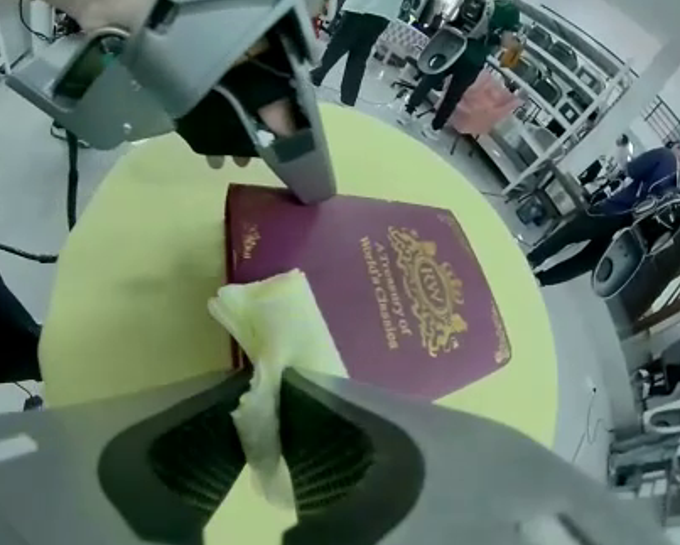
Operator: How far away from the viewer does the maroon book near [385, 284] sit (centimeters)? Answer in JSON.
Robot: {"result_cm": 17.1}
Operator: How far away from the viewer does the round yellow table near [132, 309] sit (centimeters)? Answer in JSON.
Robot: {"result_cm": 13.1}
Operator: How far away from the viewer does the spot at [434, 125] sit (centimeters)? Answer in JSON.
Robot: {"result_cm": 235.1}
Operator: How far away from the viewer does the spot at [80, 382] sit (centimeters)? Answer in JSON.
Robot: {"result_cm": 9.9}
